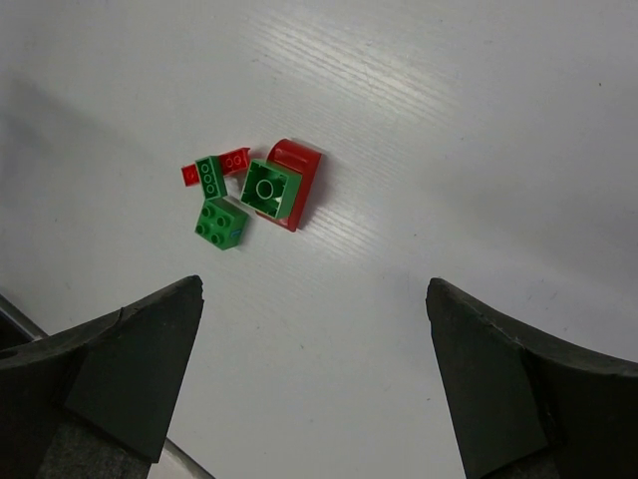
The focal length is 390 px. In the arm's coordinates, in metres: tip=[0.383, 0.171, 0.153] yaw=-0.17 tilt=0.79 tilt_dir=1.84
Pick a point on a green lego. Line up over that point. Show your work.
Green lego: at (271, 187)
Going straight down, the gripper lands at: (399, 232)
Gap right in the image ≈ -0.083 m
Gap up in the image ≈ 0.031 m
Image right, in the arm's axes = (cos(yaw), sin(yaw)) = (cos(-0.17), sin(-0.17)) = (0.986, -0.169)
Image up, in the arm's axes = (-sin(yaw), cos(yaw)) = (0.169, 0.986)
Move = gap right × image right + gap up × image up = -0.083 × (0.986, -0.169) + 0.031 × (0.169, 0.986) = (-0.077, 0.045) m
Target = tip + move = (0.383, 0.171) + (-0.077, 0.045) = (0.306, 0.216) m
Distance to move = √((-0.077)² + 0.045²) = 0.089 m
Lined up before moving (within 0.02 m)? 0.089 ≥ 0.02, so no
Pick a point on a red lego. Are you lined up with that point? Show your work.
Red lego: at (233, 162)
Going straight down, the gripper lands at: (399, 232)
Gap right in the image ≈ -0.125 m
Gap up in the image ≈ 0.050 m
Image right, in the arm's axes = (cos(yaw), sin(yaw)) = (cos(-0.17), sin(-0.17)) = (0.986, -0.169)
Image up, in the arm's axes = (-sin(yaw), cos(yaw)) = (0.169, 0.986)
Move = gap right × image right + gap up × image up = -0.125 × (0.986, -0.169) + 0.050 × (0.169, 0.986) = (-0.115, 0.070) m
Target = tip + move = (0.383, 0.171) + (-0.115, 0.070) = (0.268, 0.241) m
Distance to move = √((-0.115)² + 0.070²) = 0.135 m
Lined up (within 0.02 m)? 0.135 ≥ 0.02, so no
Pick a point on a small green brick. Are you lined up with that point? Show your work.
Small green brick: at (209, 169)
Going straight down, the gripper lands at: (399, 232)
Gap right in the image ≈ -0.138 m
Gap up in the image ≈ 0.044 m
Image right, in the arm's axes = (cos(yaw), sin(yaw)) = (cos(-0.17), sin(-0.17)) = (0.986, -0.169)
Image up, in the arm's axes = (-sin(yaw), cos(yaw)) = (0.169, 0.986)
Move = gap right × image right + gap up × image up = -0.138 × (0.986, -0.169) + 0.044 × (0.169, 0.986) = (-0.129, 0.067) m
Target = tip + move = (0.383, 0.171) + (-0.129, 0.067) = (0.254, 0.238) m
Distance to move = √((-0.129)² + 0.067²) = 0.145 m
Lined up (within 0.02 m)? 0.145 ≥ 0.02, so no
